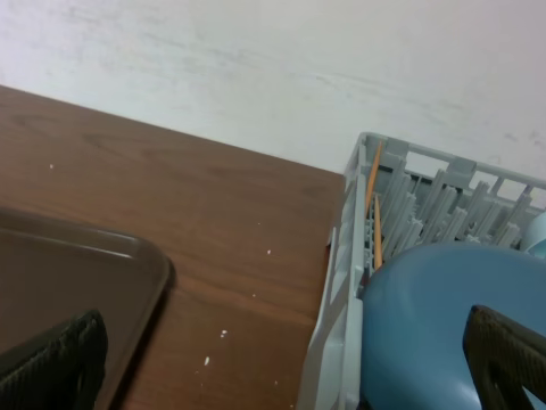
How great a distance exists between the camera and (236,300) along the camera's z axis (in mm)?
332

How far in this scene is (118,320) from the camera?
28.5 centimetres

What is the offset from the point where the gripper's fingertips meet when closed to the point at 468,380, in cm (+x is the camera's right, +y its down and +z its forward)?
(10.1, 5.8, 9.6)

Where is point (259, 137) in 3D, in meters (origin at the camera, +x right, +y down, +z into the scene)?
(-0.021, -0.112, 0.609)

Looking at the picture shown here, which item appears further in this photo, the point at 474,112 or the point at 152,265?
the point at 474,112

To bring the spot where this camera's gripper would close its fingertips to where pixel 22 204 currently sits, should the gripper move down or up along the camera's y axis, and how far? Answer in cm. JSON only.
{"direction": "up", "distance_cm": 3.5}

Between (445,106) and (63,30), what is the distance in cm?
60.0

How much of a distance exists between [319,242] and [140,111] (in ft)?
1.273

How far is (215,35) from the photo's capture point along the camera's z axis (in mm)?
543

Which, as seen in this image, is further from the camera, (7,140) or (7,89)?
(7,89)

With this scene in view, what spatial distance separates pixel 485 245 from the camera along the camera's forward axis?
0.285 m

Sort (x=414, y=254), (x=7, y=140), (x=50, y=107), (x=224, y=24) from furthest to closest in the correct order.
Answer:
(x=50, y=107)
(x=224, y=24)
(x=7, y=140)
(x=414, y=254)

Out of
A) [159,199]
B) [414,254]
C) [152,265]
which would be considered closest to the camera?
[414,254]

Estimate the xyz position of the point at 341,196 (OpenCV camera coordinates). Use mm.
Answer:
(90, -11, 482)

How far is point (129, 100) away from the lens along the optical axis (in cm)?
61.5

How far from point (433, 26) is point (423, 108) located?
0.367 ft

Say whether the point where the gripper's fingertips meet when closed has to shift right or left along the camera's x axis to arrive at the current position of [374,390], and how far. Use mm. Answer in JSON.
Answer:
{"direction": "right", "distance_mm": 59}

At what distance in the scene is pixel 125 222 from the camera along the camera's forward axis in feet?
1.288

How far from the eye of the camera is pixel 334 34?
20.50 inches

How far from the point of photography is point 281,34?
0.530 meters

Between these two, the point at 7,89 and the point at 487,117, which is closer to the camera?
the point at 487,117

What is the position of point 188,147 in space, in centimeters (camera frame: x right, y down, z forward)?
(-13.4, -9.1, 58.4)

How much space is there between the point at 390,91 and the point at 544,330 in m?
0.408

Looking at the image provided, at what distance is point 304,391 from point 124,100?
0.544 meters

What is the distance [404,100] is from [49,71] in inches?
22.70

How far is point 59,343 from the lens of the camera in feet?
0.252

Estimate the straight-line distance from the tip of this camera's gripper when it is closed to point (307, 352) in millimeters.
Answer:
218
